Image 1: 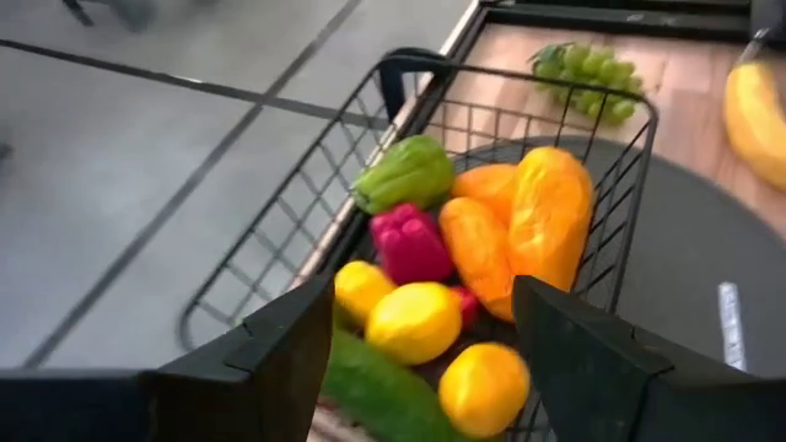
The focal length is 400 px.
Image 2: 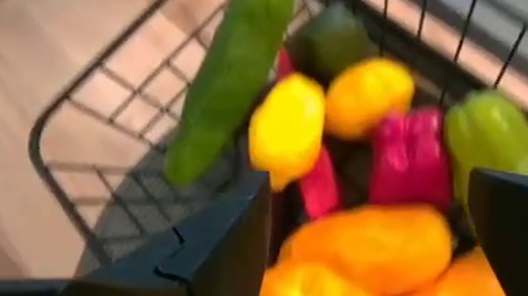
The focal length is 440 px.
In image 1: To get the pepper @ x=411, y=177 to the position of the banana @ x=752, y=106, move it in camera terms 0.327 m to the right, 0.073 m up and 0.036 m forward.
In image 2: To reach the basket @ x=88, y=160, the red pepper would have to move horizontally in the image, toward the left.
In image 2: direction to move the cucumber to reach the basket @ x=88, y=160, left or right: left
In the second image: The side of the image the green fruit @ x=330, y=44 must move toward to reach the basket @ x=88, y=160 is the left.
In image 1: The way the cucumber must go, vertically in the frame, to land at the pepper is up.
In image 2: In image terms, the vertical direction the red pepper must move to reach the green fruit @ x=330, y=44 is up.
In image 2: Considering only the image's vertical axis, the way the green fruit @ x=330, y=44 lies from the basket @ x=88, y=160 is up.
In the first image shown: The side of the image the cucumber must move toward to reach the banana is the right.
